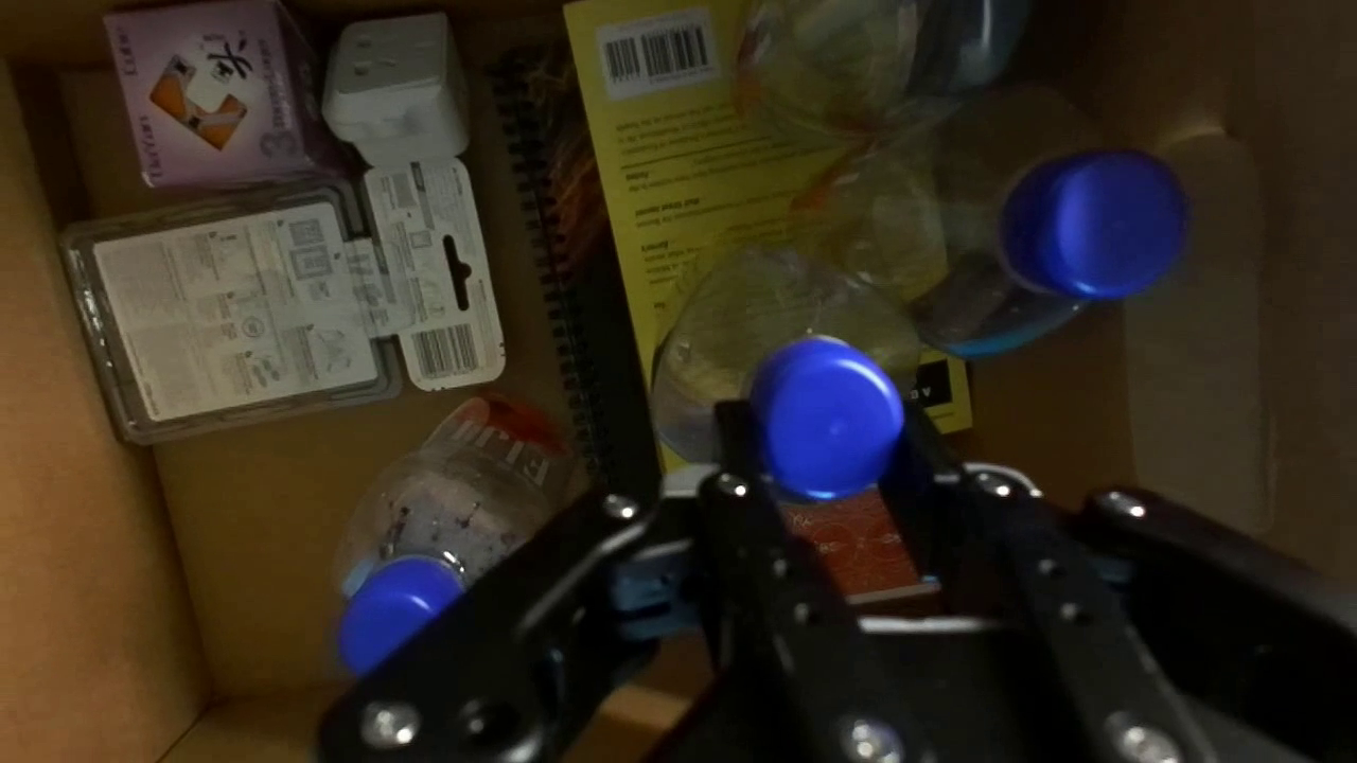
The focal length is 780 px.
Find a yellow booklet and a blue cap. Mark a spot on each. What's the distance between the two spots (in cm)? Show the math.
Yellow booklet: pixel (704, 178), depth ≈ 32.8 cm
Blue cap: pixel (1095, 208), depth ≈ 15.4 cm
Offset in the image plane ≈ 8.9 cm
Depth offset = 32.8 - 15.4 = 17.4 cm
Distance = sqrt(offset in the image plane^2 + depth offset^2) = sqrt(8.9^2 + 17.4^2) = 19.5 cm
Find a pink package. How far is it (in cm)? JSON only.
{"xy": [214, 59], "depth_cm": 28.7}
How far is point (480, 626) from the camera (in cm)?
9.4
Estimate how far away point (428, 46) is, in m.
0.309
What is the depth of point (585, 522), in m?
0.117
